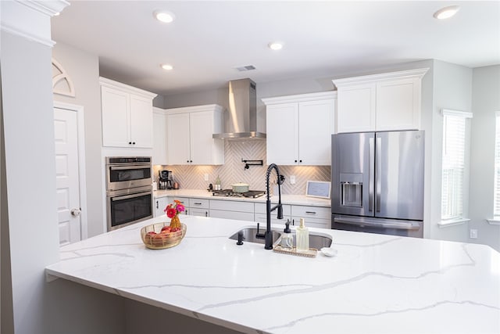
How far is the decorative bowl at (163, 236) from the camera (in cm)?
148.8
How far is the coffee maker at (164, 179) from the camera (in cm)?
461.3
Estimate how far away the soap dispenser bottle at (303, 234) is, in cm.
144.3
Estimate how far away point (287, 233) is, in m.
1.505
